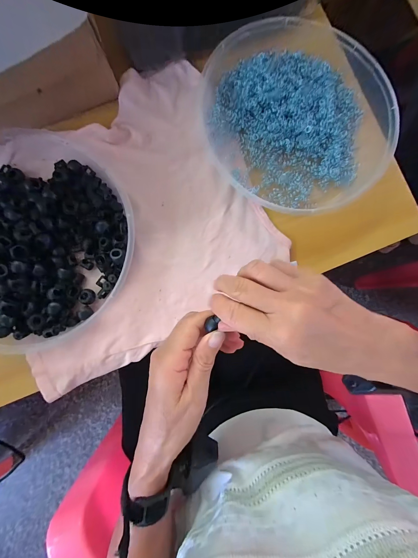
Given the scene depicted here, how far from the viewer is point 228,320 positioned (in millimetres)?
182

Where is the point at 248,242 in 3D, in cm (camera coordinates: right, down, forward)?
(5.0, -4.6, 28.4)

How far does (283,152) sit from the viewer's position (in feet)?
0.93

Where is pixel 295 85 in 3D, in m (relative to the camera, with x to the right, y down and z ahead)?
(0.104, -0.232, 0.273)

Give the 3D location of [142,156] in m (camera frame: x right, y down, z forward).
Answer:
(-0.084, -0.154, 0.286)

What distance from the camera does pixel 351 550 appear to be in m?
0.16

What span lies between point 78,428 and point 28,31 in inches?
37.56

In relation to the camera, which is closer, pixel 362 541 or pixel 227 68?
pixel 362 541

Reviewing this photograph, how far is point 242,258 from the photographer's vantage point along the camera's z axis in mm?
284

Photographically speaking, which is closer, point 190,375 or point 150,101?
point 190,375

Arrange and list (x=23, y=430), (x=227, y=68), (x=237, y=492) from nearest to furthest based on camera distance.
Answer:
1. (x=237, y=492)
2. (x=227, y=68)
3. (x=23, y=430)

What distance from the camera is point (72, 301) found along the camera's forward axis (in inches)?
10.33

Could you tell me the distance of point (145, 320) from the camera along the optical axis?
0.900 ft

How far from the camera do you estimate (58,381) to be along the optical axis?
26.4 cm

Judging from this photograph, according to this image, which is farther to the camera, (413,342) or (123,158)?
(123,158)

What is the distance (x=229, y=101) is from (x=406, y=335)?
0.31 m

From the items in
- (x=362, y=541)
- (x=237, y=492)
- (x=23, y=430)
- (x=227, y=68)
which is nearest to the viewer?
(x=362, y=541)

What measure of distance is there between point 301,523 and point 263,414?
13.2 centimetres

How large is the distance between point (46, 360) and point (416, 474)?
20.24 inches

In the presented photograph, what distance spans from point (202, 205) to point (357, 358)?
225 millimetres

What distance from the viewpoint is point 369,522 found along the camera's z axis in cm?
17.0

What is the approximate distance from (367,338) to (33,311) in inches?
12.88

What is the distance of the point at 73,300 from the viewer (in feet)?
0.86
